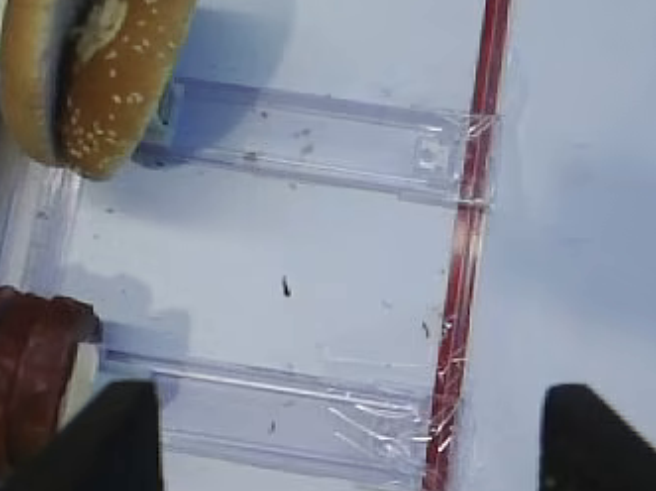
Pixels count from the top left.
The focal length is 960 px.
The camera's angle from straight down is 7°.
